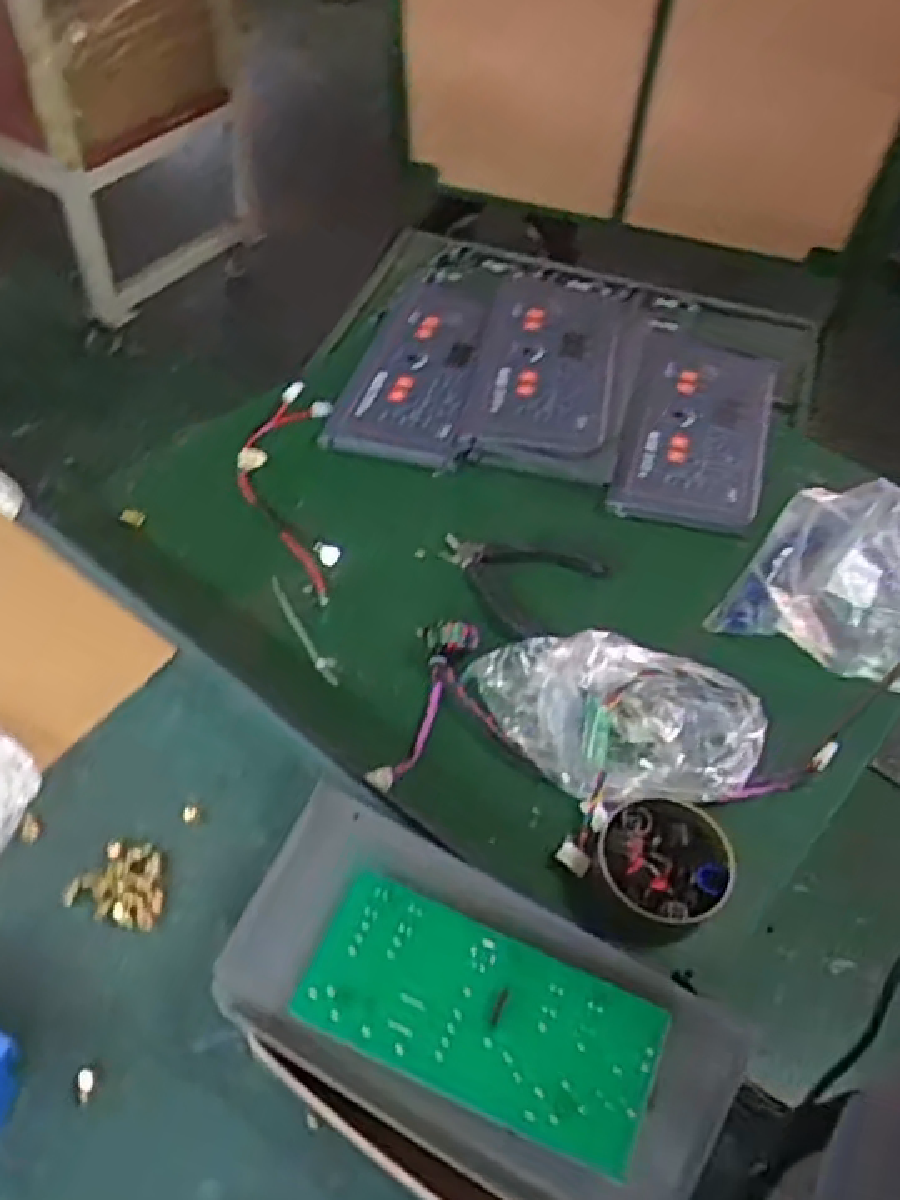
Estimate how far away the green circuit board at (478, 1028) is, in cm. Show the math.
Endpoints: (322, 935), (650, 1098)
Physical size ≈ 20.4 cm
Size in pixels = sqrt((650 - 322)^2 + (1098 - 935)^2) = 366 px
Focal length ≈ 950 px
Distance = focal length * physical size / size in pixels = 950 * 20.4 / 366 = 53.0 cm
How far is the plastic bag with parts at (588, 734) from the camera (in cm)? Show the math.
Endpoints: (465, 670), (754, 770)
Physical size ≈ 25.3 cm
Size in pixels = sqrt((754 - 465)^2 + (770 - 670)^2) = 306 px
Distance = focal length * physical size / size in pixels = 950 * 25.3 / 306 = 78.5 cm
